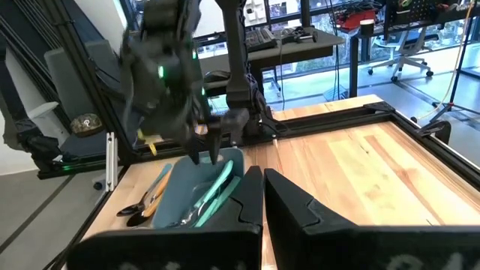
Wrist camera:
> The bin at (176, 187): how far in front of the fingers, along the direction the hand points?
30.6 centimeters.
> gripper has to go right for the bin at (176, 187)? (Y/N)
N.
